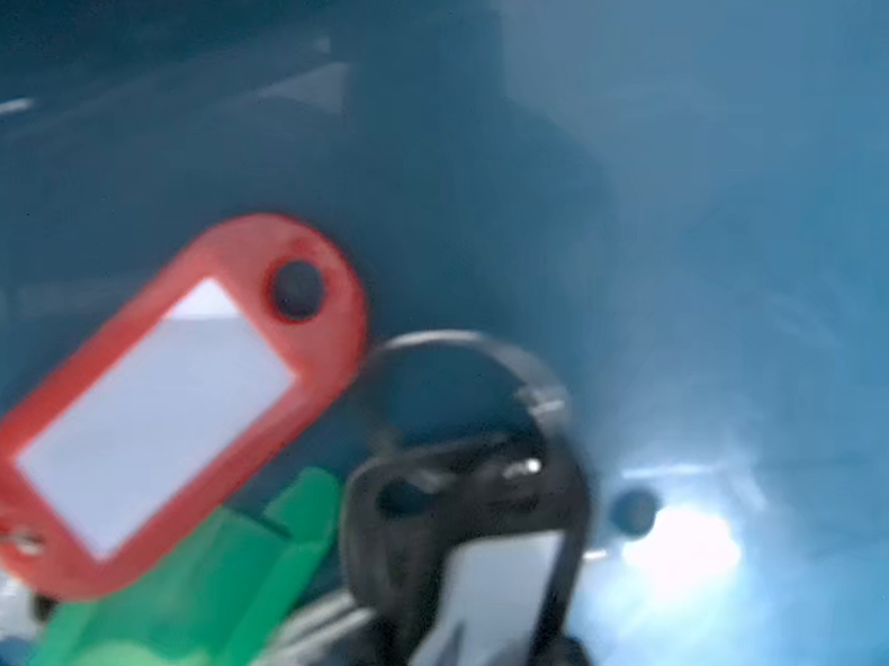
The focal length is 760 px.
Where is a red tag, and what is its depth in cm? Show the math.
Pixel: (199, 383)
Endpoints: (3, 563), (337, 252)
Apparent size = sqrt((337 - 3)**2 + (563 - 252)**2) = 456 px
Real size ~ 4.7 cm
Depth = focal length * real size / apparent size = 760 * 4.7 / 456 = 7.8 cm
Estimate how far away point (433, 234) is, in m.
0.082
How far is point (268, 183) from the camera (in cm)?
7.9
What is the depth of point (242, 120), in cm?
7.8
